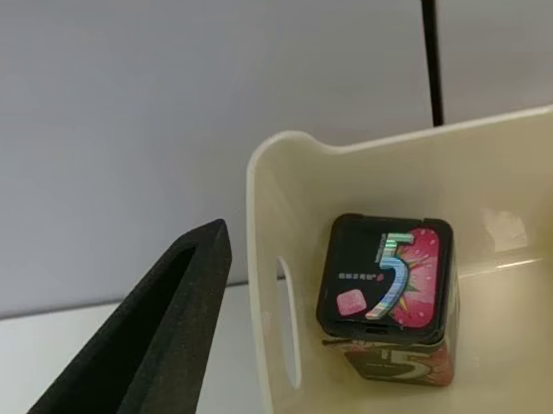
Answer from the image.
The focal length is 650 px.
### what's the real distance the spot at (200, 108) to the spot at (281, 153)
0.028 m

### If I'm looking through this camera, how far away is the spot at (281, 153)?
0.203 m

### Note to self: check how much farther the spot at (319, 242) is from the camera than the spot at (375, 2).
0.070 m

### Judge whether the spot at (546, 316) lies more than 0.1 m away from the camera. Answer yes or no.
yes

